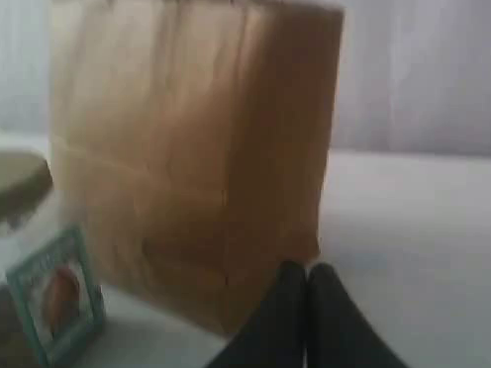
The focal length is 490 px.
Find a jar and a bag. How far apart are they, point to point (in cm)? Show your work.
Jar: at (13, 172), depth ≈ 28.6 cm
Bag: at (189, 140), depth ≈ 34.3 cm
Difference across the image ≈ 9.0 cm
Depth difference = 34.3 - 28.6 = 5.7 cm
Straight-line distance = √(difference across the image² + depth difference²) = √(9.0² + 5.7²) = 10.7 cm
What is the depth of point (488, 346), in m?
0.368
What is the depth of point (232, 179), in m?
0.339
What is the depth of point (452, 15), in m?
0.698
